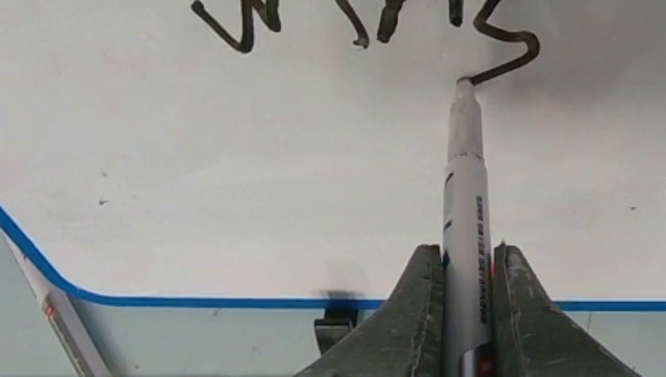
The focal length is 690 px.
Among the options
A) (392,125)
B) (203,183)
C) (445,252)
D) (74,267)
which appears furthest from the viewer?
(74,267)

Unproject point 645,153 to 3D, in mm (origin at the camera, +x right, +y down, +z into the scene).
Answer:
(85, -10, 176)

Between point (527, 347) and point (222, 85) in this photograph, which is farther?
point (222, 85)

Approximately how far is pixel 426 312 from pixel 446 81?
0.09m

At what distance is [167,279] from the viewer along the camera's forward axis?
27.5 centimetres

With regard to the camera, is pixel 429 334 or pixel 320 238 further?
pixel 320 238

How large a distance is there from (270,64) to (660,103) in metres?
0.10

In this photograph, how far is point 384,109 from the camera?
0.609 ft

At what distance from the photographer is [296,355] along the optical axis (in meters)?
0.29

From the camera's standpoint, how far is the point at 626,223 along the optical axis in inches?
7.86

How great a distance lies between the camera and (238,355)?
29.9cm

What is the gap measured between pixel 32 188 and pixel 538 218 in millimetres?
162

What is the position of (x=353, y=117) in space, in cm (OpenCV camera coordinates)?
(0.6, -1.9, 19.1)

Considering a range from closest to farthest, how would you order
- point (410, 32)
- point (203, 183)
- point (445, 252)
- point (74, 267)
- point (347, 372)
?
point (347, 372) < point (445, 252) < point (410, 32) < point (203, 183) < point (74, 267)

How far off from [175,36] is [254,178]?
0.177ft

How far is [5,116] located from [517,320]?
174 millimetres

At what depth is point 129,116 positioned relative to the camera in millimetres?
208

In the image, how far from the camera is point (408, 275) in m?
0.12

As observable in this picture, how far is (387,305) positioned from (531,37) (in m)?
0.08

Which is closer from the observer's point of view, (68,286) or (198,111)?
(198,111)

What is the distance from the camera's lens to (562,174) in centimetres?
18.9

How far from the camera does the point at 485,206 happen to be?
0.15 m

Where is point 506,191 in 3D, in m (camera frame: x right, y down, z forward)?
(0.052, 0.001, 0.201)
